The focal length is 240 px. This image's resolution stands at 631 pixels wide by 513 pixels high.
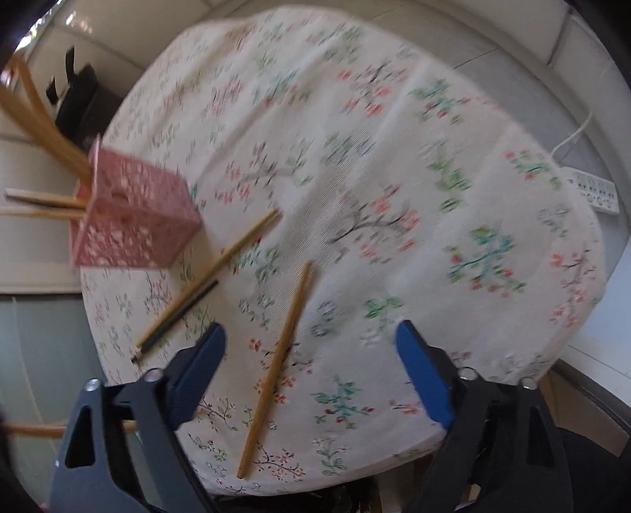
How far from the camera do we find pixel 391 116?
13.6 centimetres

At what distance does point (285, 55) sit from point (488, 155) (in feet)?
0.641

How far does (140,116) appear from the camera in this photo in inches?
9.85

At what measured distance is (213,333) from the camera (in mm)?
102

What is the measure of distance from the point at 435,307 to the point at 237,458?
0.233 metres

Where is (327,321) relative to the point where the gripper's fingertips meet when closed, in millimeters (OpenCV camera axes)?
(9, 2, 21)

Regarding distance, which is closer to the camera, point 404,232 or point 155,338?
point 404,232

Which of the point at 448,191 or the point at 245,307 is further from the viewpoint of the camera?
the point at 245,307

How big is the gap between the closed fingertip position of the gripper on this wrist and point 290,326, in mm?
34

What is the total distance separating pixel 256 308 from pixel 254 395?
0.073 m

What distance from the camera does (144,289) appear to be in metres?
0.223

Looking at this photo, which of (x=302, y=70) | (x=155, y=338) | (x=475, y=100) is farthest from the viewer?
(x=155, y=338)

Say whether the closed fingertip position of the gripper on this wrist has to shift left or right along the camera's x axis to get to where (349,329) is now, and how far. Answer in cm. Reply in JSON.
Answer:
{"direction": "right", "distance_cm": 2.3}

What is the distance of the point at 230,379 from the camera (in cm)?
17.7

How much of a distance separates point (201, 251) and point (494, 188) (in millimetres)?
222

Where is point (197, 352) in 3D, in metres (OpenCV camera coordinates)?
(-0.047, 0.037, 0.087)

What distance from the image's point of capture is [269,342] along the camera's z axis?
164mm

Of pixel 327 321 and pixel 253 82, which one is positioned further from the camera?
pixel 253 82

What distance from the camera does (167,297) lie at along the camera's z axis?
8.19 inches

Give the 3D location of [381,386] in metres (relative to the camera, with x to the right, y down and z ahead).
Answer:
(0.045, 0.080, 0.134)

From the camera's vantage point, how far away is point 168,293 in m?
0.207

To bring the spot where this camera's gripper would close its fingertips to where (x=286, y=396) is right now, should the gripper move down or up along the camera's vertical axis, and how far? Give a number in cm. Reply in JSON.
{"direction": "down", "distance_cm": 6.3}

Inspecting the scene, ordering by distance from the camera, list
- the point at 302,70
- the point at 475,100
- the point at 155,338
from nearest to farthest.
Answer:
the point at 475,100
the point at 302,70
the point at 155,338

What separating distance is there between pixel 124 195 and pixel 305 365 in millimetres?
169

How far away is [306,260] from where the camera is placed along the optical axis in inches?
6.16

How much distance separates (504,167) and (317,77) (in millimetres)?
155

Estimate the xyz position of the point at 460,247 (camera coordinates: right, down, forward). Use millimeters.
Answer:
(86, -8, 122)
